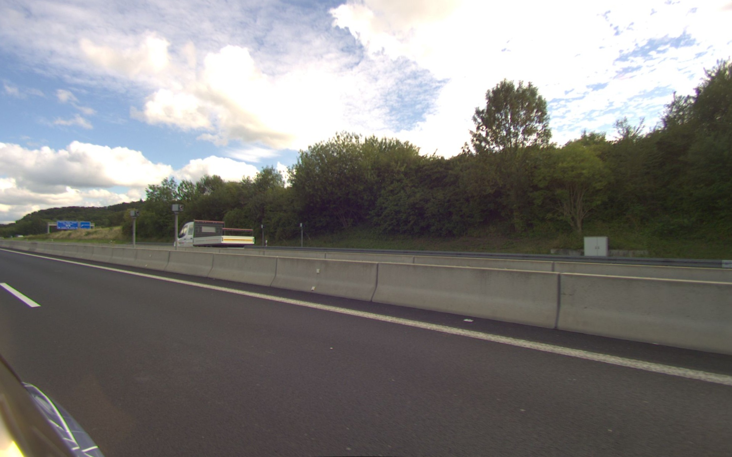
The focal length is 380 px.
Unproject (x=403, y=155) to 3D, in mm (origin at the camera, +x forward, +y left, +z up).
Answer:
(34697, -3903, 6327)

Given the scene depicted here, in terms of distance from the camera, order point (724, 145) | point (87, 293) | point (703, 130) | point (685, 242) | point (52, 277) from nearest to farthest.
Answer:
point (87, 293)
point (52, 277)
point (724, 145)
point (685, 242)
point (703, 130)

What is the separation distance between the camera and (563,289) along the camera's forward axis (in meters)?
5.64

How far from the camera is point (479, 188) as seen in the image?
1019 inches

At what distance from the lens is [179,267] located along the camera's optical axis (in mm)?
14113

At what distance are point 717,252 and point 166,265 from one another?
25.7 m

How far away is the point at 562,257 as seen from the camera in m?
23.1

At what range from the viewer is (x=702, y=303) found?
461 centimetres

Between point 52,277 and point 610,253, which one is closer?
point 52,277

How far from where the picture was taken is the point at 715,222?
20661mm

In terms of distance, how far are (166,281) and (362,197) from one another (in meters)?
23.5

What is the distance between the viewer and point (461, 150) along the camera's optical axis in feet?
91.8

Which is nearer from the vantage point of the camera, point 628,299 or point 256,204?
point 628,299

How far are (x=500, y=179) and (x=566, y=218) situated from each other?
4.73 metres

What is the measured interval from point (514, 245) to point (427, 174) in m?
9.96

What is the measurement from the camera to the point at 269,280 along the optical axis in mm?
10316

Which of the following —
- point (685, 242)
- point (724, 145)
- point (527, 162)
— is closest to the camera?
point (724, 145)

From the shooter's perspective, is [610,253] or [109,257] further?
[610,253]

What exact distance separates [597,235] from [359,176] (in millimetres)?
18814

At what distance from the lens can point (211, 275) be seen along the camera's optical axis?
12.4 meters

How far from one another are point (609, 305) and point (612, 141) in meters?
26.5

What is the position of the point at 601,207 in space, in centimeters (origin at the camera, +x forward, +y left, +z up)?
(2484, -1578, 127)

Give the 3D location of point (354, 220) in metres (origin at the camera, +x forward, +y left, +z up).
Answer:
(38.43, 0.60, 0.68)
